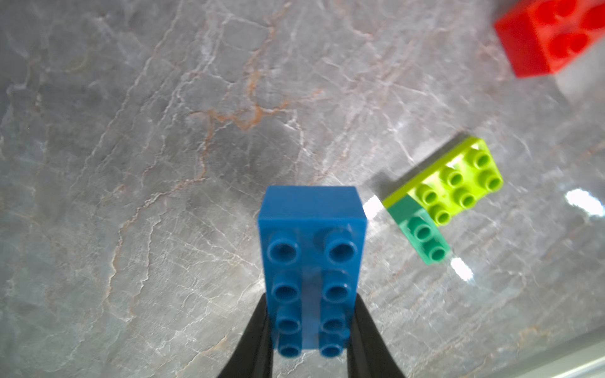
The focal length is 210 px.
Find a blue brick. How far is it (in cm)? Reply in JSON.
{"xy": [312, 219], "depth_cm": 6.3}
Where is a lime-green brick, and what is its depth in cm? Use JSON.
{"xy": [463, 176], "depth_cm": 11.7}
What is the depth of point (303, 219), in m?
0.063
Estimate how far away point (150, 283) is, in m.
0.152
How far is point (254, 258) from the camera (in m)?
0.146
